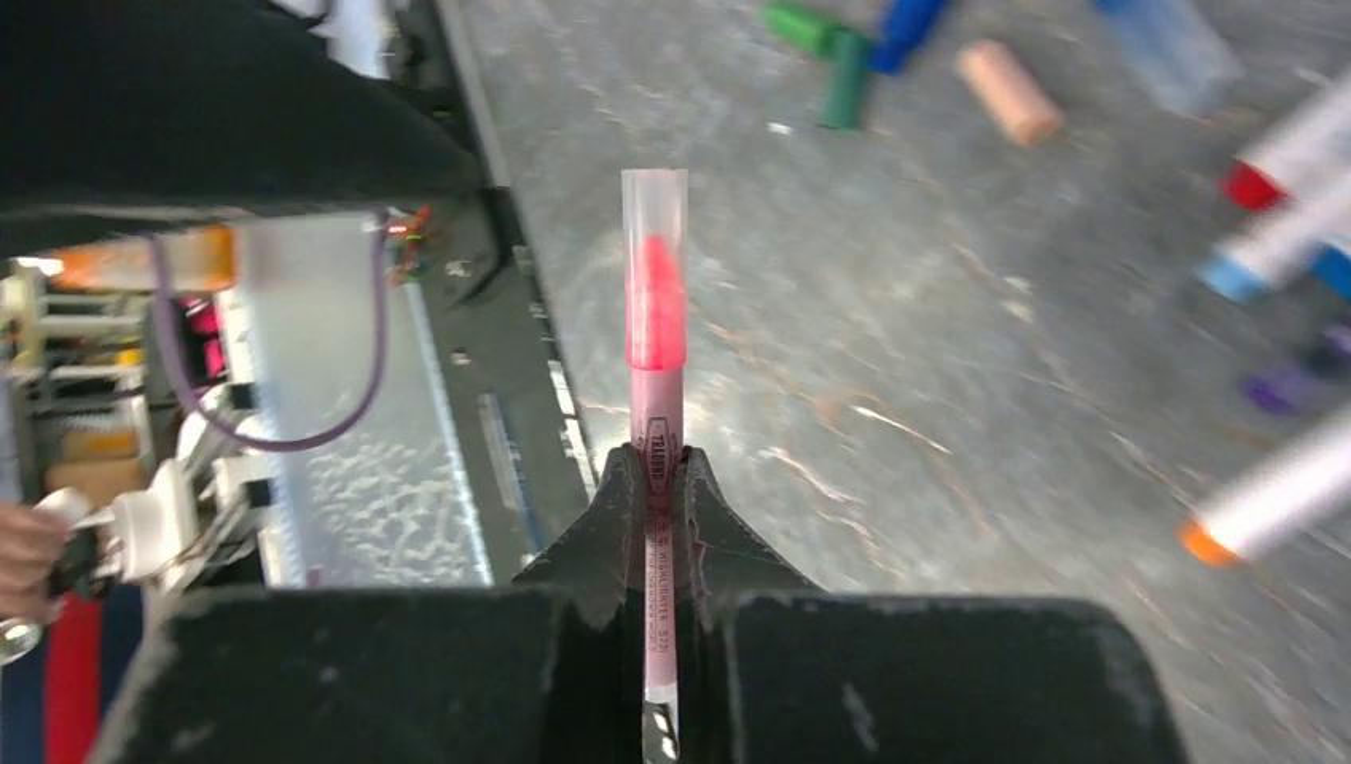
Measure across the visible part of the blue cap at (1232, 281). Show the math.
Actual size ~ 1.4 cm
Edge pixels: (1206, 264), (1255, 295)
Size in the image = sqrt((1255 - 1206)**2 + (295 - 264)**2) = 58 px
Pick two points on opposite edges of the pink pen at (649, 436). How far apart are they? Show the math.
Actual size ~ 1.0 cm
Edge pixels: (631, 436), (682, 436)
Size in the image = 682 - 631 = 51 px
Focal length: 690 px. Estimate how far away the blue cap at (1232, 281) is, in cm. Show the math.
Distance from the camera = focal length * actual size / size in the image = 690 * 1.4 / 58 = 16.7 cm
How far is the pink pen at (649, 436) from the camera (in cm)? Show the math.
Distance from the camera = focal length * actual size / size in the image = 690 * 1.0 / 51 = 13.5 cm
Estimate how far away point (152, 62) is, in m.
0.109
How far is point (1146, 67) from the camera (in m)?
0.174
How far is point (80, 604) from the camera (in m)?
0.841
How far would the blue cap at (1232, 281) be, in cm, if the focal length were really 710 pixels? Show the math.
Distance from the camera = focal length * actual size / size in the image = 710 * 1.4 / 58 = 17.1 cm
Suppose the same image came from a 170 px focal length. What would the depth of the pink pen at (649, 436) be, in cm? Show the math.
Distance from the camera = focal length * actual size / size in the image = 170 * 1.0 / 51 = 3.3 cm
